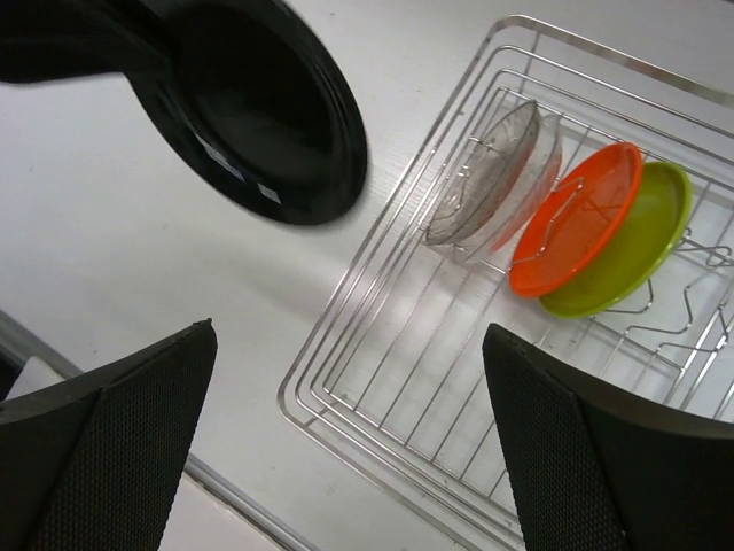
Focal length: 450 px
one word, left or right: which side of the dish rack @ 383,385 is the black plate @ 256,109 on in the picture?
Left.

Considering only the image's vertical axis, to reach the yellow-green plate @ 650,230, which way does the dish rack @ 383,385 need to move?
Up.

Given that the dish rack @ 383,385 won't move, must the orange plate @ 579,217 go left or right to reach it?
Left.

